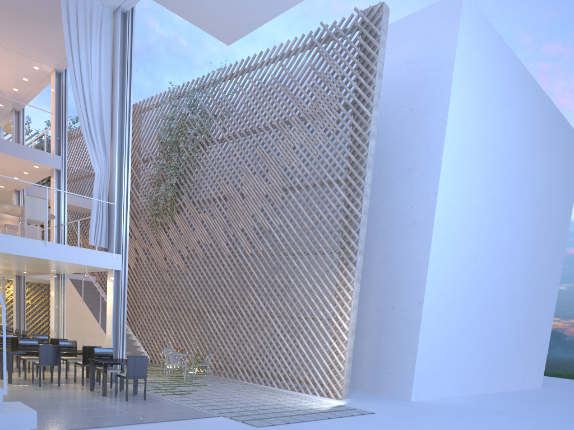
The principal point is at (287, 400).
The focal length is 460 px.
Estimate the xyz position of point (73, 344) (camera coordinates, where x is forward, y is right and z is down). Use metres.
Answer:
(5.31, -2.46, -0.64)

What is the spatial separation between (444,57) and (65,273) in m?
5.32

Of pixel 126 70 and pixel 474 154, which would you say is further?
pixel 474 154

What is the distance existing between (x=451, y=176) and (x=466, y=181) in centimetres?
40

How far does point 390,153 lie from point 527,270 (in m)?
3.41

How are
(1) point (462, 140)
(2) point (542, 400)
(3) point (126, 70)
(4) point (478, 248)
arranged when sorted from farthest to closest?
1. (2) point (542, 400)
2. (4) point (478, 248)
3. (1) point (462, 140)
4. (3) point (126, 70)

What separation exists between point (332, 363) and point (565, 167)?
6.32m

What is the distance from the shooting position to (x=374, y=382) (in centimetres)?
619

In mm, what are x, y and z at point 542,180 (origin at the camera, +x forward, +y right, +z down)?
(7507, 4165, -3589)

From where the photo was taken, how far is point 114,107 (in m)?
4.71

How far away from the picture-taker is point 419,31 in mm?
5483

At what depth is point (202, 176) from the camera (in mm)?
6536

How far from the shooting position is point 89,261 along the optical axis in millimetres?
4721

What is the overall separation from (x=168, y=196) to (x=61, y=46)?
208 centimetres

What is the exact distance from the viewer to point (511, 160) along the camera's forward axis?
260 inches

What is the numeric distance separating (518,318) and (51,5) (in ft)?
24.5

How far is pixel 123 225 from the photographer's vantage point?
4901mm

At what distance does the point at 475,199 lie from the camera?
19.9 ft

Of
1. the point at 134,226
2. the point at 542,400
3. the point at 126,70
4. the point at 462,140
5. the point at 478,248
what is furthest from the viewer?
the point at 134,226

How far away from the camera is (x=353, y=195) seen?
5034 millimetres

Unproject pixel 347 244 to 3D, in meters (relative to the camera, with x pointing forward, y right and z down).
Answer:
(5.23, 0.69, -1.76)

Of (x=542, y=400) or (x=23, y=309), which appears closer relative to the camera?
(x=542, y=400)

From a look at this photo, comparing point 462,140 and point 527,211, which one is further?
point 527,211
